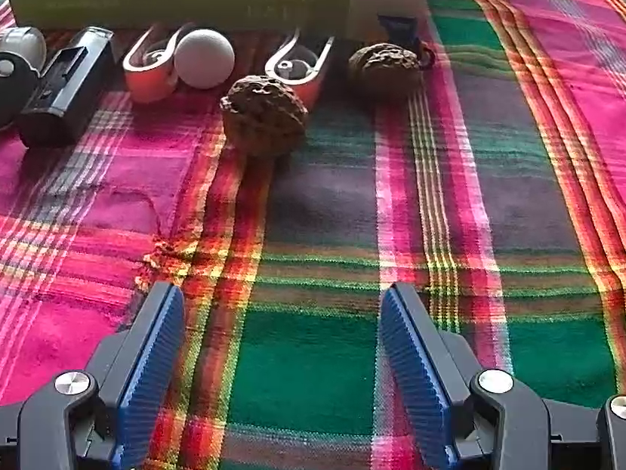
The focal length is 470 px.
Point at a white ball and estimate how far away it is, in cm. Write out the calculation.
Position in the image: (204, 58)
Edge pixels: (174, 58), (234, 58)
Apparent size = 234 − 174 = 60 px
Real size ≈ 2.6 cm
Depth = focal length × real size ÷ apparent size = 470 × 2.6 ÷ 60 = 20.4 cm
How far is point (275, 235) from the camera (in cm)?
14.5
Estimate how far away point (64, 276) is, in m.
0.13
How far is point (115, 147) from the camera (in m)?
0.17
